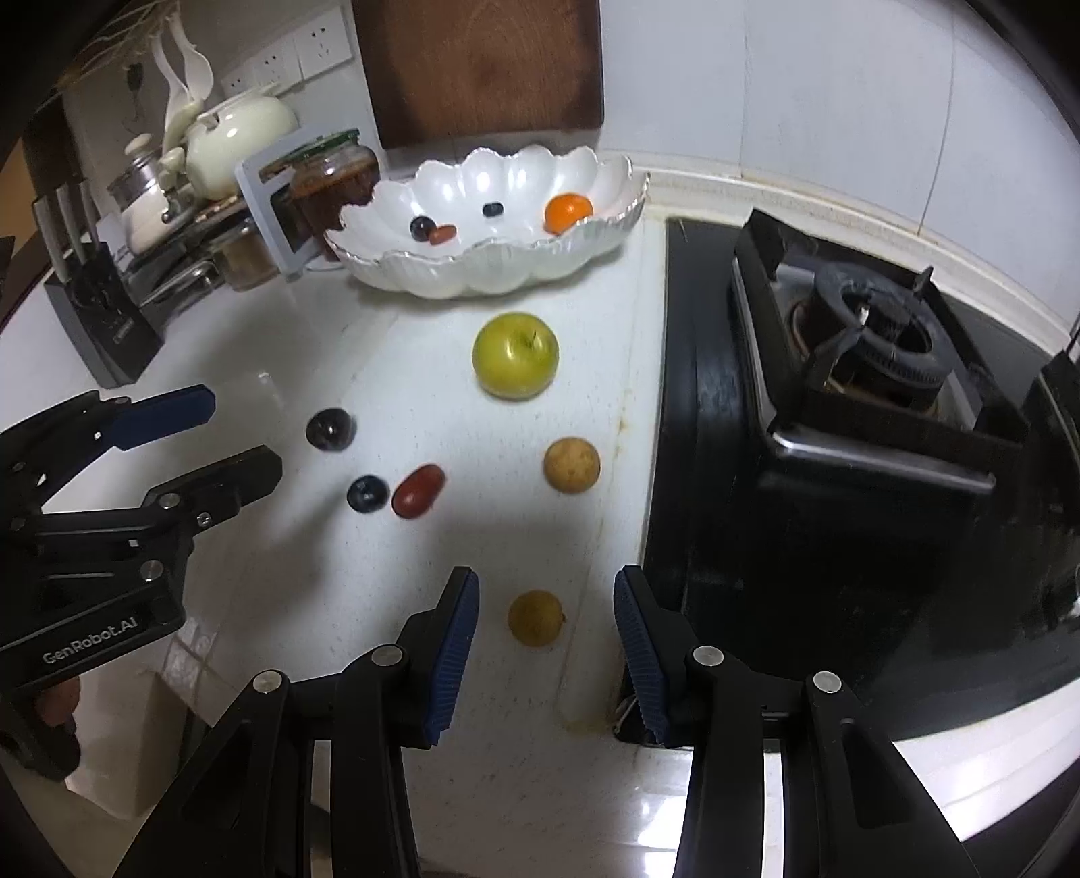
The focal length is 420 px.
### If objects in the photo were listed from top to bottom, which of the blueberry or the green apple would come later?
The blueberry.

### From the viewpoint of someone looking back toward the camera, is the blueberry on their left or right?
Right.

